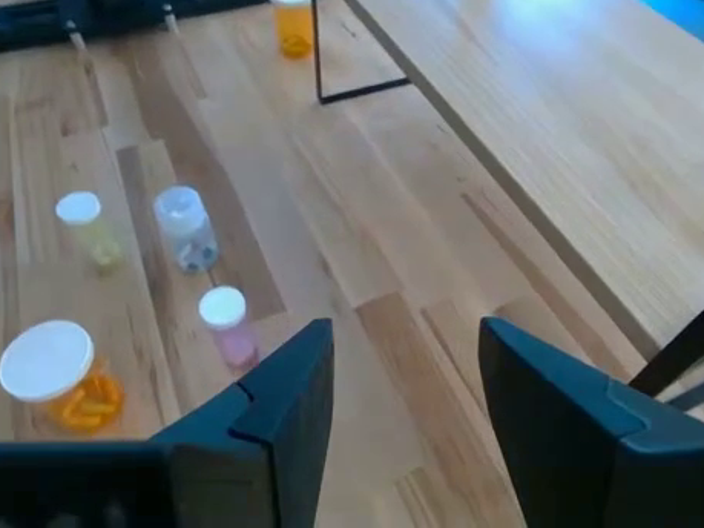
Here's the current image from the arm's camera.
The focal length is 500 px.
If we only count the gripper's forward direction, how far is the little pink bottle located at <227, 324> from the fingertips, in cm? 16.0 centimetres
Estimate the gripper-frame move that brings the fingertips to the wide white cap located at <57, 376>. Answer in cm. Left by 17.2 centimetres, down by 9.4 centimetres and forward by 12.2 centimetres
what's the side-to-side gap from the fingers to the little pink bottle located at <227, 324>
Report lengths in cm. Left by 9.1 centimetres
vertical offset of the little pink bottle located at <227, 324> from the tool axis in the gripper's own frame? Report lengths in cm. Down by 8.4 centimetres
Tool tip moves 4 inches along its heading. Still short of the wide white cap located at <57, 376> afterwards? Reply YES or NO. YES
